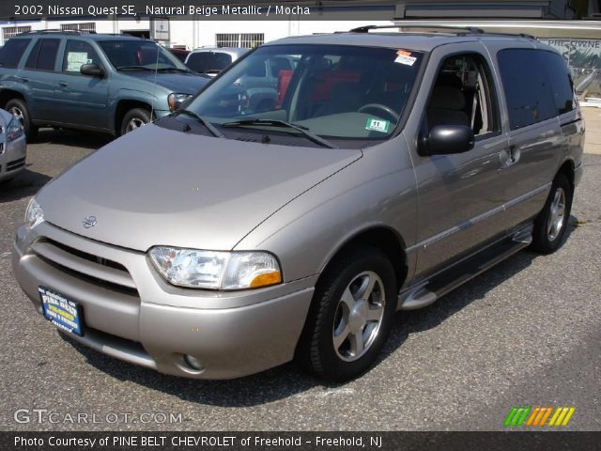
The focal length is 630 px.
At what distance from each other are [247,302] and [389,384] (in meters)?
1.07

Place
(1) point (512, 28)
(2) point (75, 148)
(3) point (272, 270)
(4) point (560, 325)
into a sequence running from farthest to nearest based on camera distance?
(1) point (512, 28)
(2) point (75, 148)
(4) point (560, 325)
(3) point (272, 270)

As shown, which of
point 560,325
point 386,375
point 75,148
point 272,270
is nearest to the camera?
point 272,270

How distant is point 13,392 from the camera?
123 inches

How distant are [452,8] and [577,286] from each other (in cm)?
2245

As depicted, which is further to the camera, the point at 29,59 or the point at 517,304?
the point at 29,59

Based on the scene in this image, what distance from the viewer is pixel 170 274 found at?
2713 mm

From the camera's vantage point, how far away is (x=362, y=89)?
3.79m

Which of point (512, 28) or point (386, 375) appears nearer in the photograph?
point (386, 375)

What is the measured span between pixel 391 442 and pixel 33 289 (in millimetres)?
1876

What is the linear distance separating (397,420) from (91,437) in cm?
141

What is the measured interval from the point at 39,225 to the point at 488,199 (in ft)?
9.11

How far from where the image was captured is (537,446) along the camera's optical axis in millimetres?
2887

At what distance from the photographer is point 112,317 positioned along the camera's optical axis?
2775 millimetres

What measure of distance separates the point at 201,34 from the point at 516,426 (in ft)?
92.4

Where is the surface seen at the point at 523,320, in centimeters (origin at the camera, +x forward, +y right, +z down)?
(421, 149, 64)

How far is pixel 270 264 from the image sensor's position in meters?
2.74

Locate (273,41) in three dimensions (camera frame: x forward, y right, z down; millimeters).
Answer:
(4559, -193, -1326)

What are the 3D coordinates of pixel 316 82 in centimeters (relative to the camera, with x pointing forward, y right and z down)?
(396, 10, -90)

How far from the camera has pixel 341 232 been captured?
300 centimetres

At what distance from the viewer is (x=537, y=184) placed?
4977 mm

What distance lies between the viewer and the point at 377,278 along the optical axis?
3.35m

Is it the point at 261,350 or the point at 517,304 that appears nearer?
the point at 261,350
